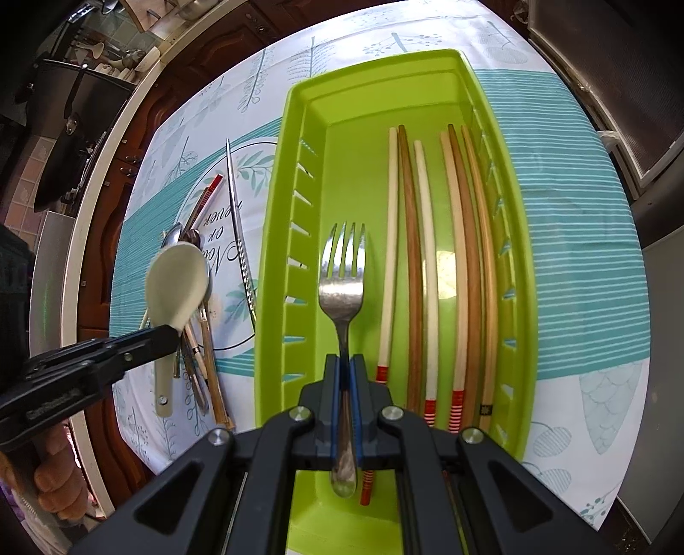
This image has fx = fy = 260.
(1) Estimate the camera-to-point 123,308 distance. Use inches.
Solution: 11.8
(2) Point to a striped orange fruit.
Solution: not in the image
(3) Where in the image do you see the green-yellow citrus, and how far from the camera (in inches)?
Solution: not in view
